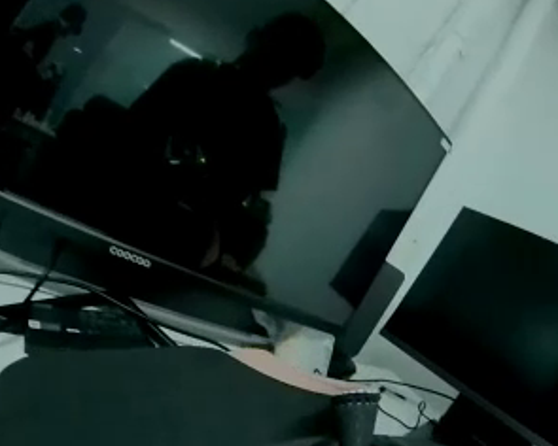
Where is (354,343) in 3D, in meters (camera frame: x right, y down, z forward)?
(0.160, 0.260, 0.568)

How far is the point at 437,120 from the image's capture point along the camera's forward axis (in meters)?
0.686

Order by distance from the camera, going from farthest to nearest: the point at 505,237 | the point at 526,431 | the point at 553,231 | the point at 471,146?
the point at 471,146 > the point at 553,231 > the point at 505,237 > the point at 526,431

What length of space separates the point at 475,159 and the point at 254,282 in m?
0.809

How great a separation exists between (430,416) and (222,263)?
535 millimetres

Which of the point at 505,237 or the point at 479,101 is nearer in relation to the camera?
the point at 505,237

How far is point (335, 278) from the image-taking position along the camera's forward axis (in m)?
0.386

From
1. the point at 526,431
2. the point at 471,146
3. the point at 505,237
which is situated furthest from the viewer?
the point at 471,146

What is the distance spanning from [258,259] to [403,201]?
227 mm

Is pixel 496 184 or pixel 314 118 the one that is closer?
pixel 314 118

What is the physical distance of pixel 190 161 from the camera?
0.997 ft

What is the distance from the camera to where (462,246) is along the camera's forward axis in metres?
0.475

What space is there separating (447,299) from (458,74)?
25.02 inches

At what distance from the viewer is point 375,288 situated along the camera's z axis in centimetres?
55.6

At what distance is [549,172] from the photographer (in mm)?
598

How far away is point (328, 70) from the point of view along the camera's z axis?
330 mm

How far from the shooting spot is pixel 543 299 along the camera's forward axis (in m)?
0.325

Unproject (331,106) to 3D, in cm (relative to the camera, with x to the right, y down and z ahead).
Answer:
(5.8, -14.0, 34.0)

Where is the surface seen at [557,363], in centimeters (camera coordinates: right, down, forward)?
(41.1, 18.9, 26.1)

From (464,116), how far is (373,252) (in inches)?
22.99

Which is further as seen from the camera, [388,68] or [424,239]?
[424,239]

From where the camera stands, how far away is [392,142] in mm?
375

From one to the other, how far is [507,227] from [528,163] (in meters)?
0.411
